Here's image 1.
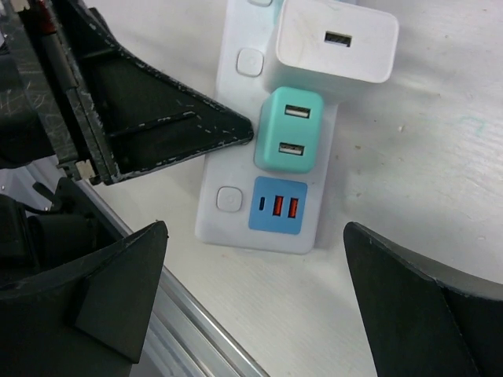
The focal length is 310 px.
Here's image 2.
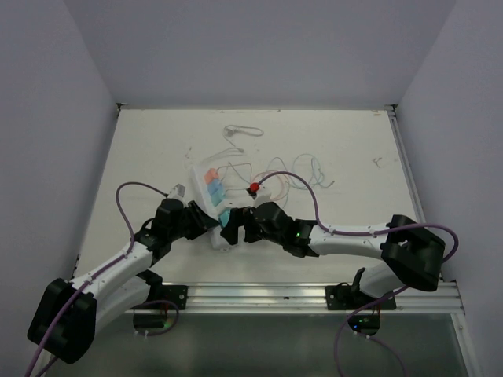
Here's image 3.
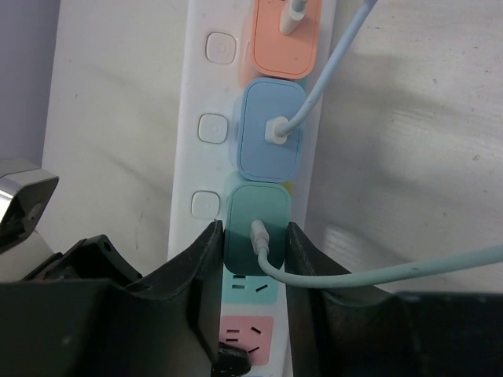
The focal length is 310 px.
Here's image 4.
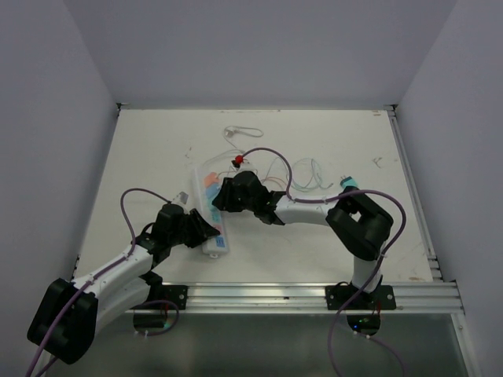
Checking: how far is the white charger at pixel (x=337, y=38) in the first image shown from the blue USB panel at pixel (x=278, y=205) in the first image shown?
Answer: Around 0.095 m.
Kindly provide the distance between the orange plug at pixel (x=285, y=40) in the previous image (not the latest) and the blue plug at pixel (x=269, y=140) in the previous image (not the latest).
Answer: Around 0.043 m.
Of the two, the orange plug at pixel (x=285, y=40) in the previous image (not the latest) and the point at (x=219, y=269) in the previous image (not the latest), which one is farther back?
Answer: The orange plug at pixel (x=285, y=40) in the previous image (not the latest).
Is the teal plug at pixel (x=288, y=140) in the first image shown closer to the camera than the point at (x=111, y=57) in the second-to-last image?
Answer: Yes.
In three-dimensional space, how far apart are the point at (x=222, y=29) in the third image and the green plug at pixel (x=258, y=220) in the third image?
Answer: Around 0.100 m.
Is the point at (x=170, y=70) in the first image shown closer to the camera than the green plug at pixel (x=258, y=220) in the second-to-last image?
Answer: No.
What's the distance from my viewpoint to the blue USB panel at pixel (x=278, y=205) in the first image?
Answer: Around 0.189 m.
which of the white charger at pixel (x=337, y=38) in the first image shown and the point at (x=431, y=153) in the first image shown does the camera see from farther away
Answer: The point at (x=431, y=153) in the first image shown.
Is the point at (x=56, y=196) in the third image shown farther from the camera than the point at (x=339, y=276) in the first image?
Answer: Yes.
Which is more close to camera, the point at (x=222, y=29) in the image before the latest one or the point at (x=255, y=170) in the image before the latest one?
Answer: The point at (x=255, y=170) in the image before the latest one.
